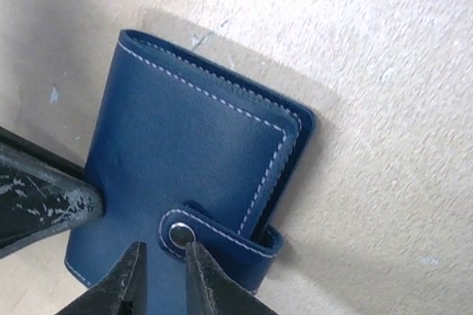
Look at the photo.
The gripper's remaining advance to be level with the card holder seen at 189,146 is 1 in.
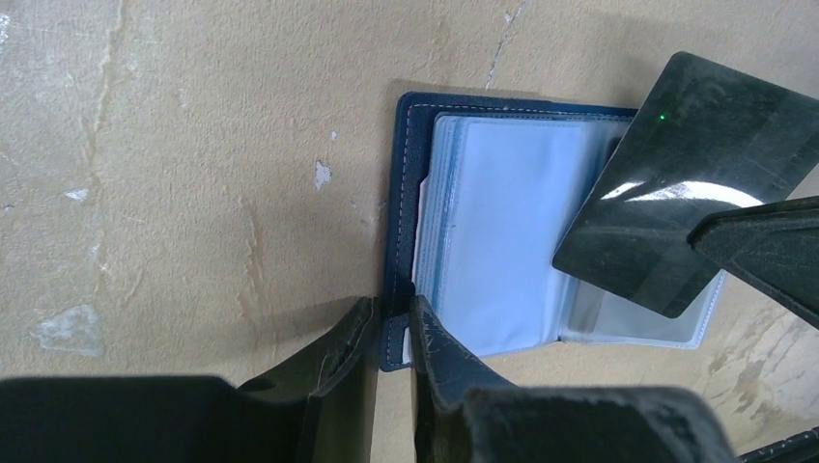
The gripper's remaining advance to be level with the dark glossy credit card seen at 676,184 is 1 in.
